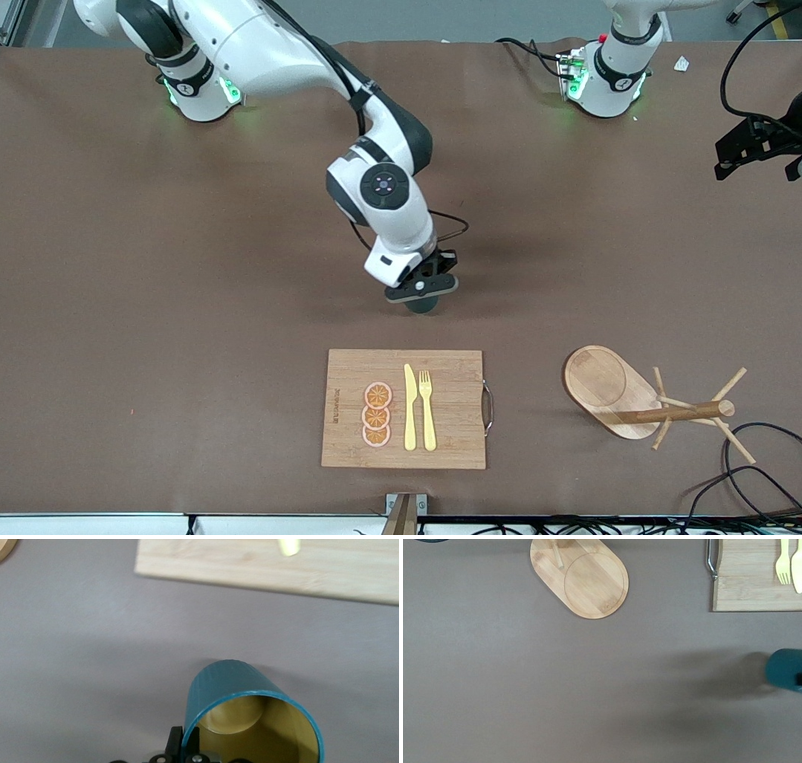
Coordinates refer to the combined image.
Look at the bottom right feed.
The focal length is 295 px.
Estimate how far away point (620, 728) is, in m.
0.641
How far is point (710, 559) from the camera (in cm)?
58.3
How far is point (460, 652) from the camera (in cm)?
62.3
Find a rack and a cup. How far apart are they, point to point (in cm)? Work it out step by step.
Rack: at (584, 571), depth: about 58.5 cm
Cup: at (786, 667), depth: about 55.1 cm
Difference across the image: about 42.6 cm
Depth difference = 58.5 - 55.1 = 3.4 cm
Total distance = sqrt(difference across the image^2 + depth difference^2) = sqrt(42.6^2 + 3.4^2) = 42.7 cm
